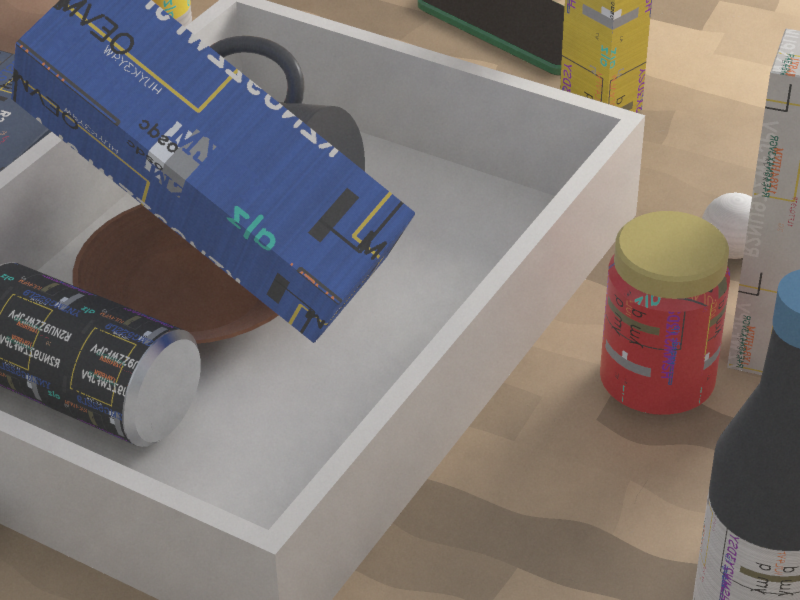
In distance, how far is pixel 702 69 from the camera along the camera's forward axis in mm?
1225

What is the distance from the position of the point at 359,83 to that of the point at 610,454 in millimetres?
332

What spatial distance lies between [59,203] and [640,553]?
413mm

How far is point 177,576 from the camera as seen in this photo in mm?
845

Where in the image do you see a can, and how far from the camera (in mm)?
(94, 357), 911 mm

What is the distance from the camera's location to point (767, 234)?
92.4cm

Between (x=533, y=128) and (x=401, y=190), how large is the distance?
3.71 inches

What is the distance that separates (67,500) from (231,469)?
0.104 m

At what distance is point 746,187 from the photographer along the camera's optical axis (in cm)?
112.0

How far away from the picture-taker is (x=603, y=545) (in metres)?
0.891

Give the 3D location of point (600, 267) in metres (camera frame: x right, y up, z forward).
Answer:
(0.121, 0.020, 1.061)

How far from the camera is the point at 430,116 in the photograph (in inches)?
44.37

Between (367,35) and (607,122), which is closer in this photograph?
(607,122)

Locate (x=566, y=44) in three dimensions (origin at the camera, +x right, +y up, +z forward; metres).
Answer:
(0.110, 0.169, 1.161)

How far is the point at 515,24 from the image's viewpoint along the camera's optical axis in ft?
4.128

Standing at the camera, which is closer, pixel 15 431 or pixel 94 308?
pixel 15 431

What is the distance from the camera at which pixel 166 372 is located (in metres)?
0.922

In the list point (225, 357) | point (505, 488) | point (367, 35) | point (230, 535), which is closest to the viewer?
point (230, 535)
